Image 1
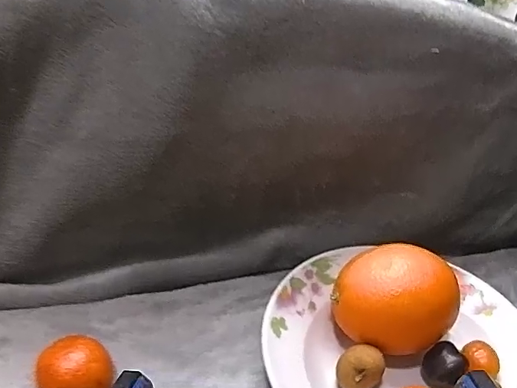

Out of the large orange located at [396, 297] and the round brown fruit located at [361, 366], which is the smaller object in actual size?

The round brown fruit

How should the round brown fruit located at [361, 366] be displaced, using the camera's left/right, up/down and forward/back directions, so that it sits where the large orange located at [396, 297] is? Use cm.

1.9cm to the right, then 3.6cm up, then 0.5cm forward

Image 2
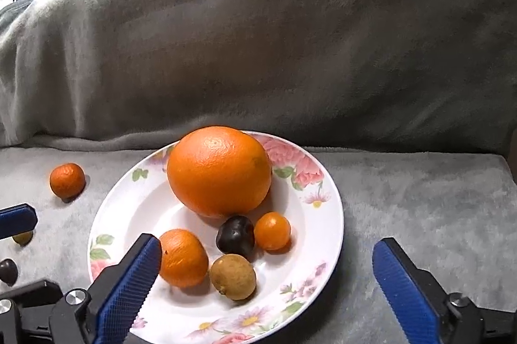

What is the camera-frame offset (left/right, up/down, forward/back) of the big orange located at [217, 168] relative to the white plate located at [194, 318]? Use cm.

1.1cm to the right, then 8.5cm up, then 3.3cm forward

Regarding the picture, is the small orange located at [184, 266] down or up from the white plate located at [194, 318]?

Up

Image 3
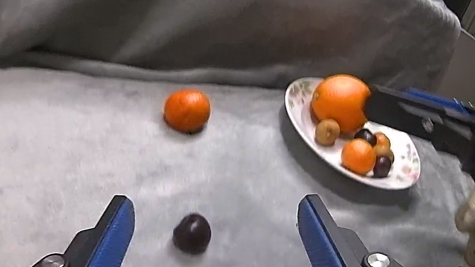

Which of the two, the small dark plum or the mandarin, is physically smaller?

The small dark plum

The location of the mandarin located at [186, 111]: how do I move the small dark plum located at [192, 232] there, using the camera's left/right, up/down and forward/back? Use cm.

1.1cm to the left, then 7.7cm up, then 7.9cm forward

